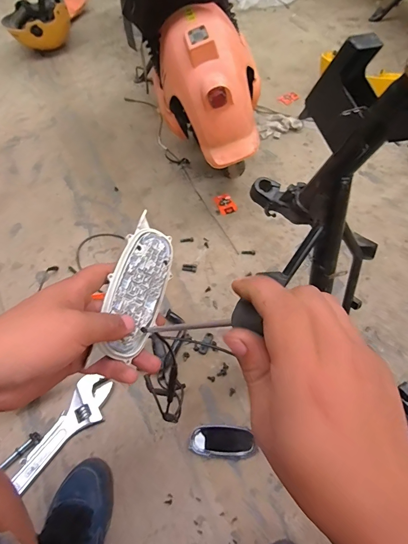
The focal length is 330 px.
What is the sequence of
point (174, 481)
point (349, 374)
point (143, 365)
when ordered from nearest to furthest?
1. point (349, 374)
2. point (143, 365)
3. point (174, 481)

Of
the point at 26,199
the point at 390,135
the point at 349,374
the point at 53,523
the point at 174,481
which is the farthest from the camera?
the point at 26,199

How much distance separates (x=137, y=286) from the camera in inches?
11.96

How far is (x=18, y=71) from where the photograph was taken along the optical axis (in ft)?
4.39

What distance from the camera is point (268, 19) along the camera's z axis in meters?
1.56

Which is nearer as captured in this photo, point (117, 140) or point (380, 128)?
point (380, 128)

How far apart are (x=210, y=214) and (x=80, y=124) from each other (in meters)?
0.63

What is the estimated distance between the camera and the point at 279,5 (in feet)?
5.25

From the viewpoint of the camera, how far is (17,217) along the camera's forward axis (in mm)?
938

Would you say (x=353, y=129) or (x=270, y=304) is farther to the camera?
(x=353, y=129)

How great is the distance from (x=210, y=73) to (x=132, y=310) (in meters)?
0.58

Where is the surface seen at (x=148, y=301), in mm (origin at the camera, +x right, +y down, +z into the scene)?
(-52, 28, 307)

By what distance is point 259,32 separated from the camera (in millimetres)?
1524

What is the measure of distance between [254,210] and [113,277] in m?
0.72

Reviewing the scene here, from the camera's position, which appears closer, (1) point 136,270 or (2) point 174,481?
(1) point 136,270

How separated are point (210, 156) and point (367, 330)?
0.55 meters

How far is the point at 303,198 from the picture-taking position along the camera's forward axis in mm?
532

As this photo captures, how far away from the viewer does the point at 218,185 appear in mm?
1012

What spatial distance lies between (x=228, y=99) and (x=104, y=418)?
28.04 inches

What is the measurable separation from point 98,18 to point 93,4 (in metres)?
0.13

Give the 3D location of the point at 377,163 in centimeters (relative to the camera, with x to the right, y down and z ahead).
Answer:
(54.7, -34.4, 103.0)

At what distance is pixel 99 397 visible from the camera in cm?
68.1

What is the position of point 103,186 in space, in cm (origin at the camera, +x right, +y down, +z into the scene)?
(-31.8, -26.8, 102.8)
